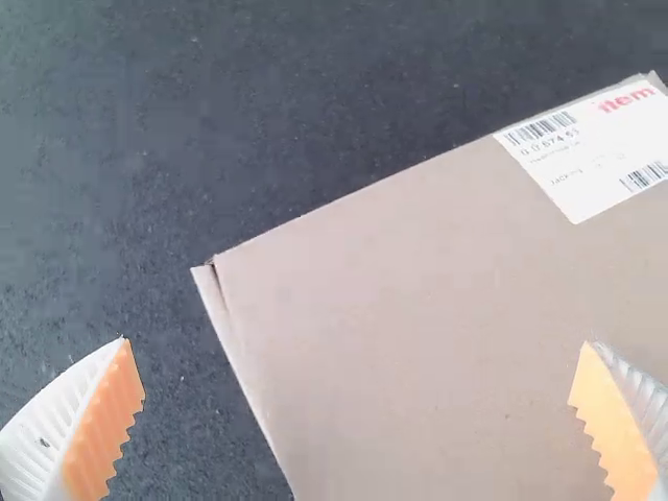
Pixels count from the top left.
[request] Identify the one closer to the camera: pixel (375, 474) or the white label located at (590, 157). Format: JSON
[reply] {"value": "pixel (375, 474)"}
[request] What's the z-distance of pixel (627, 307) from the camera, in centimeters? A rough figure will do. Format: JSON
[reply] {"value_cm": 15}
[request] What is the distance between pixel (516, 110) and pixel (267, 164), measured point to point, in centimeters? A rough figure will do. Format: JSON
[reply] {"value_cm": 13}
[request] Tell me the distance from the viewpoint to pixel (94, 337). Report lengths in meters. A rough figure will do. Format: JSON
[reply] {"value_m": 0.25}
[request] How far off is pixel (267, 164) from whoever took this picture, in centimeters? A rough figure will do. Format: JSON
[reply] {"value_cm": 27}
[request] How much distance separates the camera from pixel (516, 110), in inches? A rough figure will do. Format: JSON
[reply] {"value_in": 11}
